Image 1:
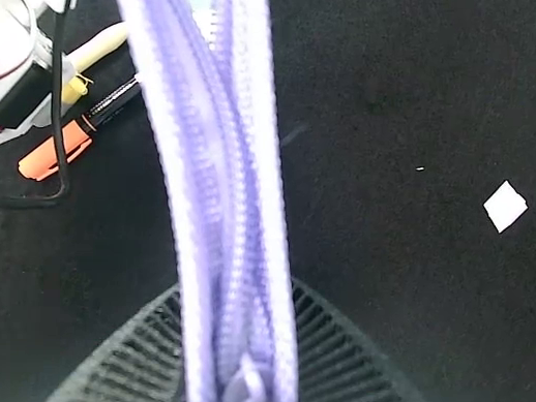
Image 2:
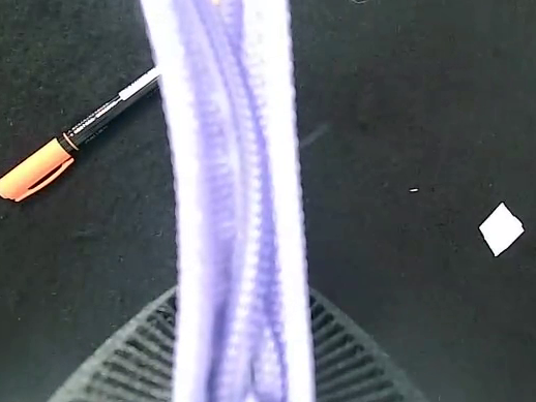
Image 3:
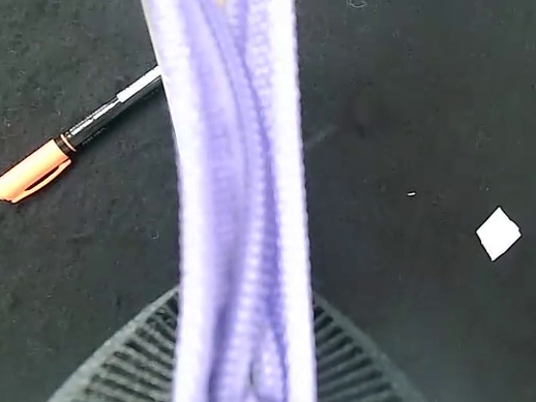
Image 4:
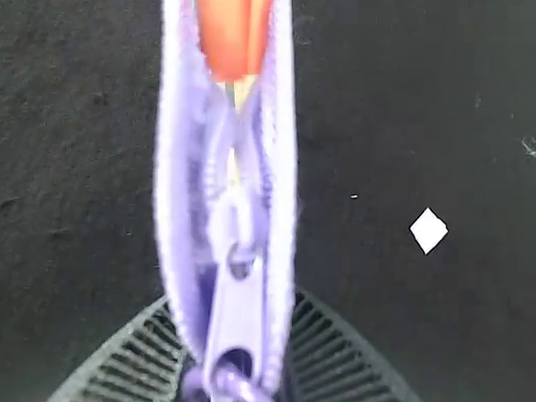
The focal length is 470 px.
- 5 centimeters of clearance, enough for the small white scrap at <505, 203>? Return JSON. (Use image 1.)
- {"estimate": true}
